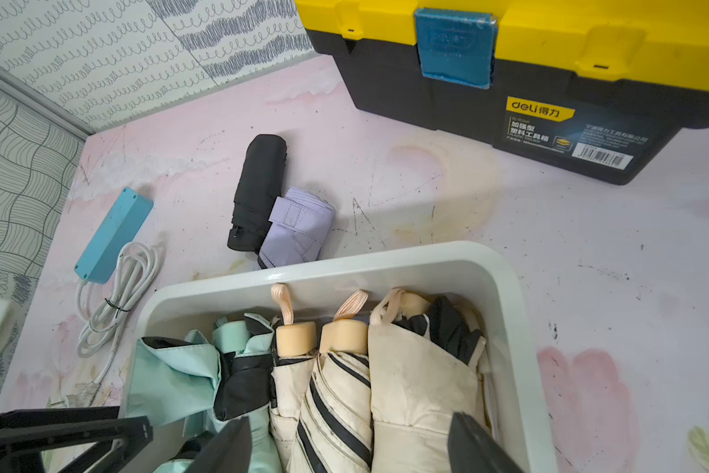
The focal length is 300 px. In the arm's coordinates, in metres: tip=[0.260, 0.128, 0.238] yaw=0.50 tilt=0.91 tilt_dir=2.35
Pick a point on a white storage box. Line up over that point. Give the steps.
White storage box: pixel (462, 269)
Going straight down, the gripper lands at: (403, 416)
Gap right in the picture ≈ 0.045 m
Gap up in the picture ≈ 0.080 m
Picture right, in the arm's axes = (cos(yaw), sin(yaw)) = (cos(0.50), sin(0.50)) = (0.878, 0.479)
Picture up, in the arm's axes = (-sin(yaw), cos(yaw)) = (-0.479, 0.878)
Move = gap right × picture right + gap up × picture up = 0.045 × (0.878, 0.479) + 0.080 × (-0.479, 0.878) = (0.001, 0.092) m
New position = tip + move = (0.260, 0.128) + (0.001, 0.092) = (0.261, 0.220) m
Distance to move = √(0.001² + 0.092²) = 0.092 m
Lined up to begin with (within 0.02 m)? 0.092 ≥ 0.02, so no
